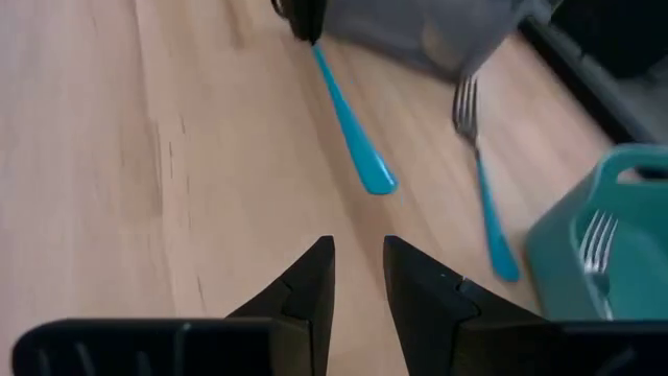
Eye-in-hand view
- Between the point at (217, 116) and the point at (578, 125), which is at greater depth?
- The point at (578, 125) is the more distant one.
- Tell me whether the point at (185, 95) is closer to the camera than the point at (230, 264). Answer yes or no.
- no
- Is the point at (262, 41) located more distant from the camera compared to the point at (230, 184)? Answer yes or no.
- yes
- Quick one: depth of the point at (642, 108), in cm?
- That's 177.1 cm.
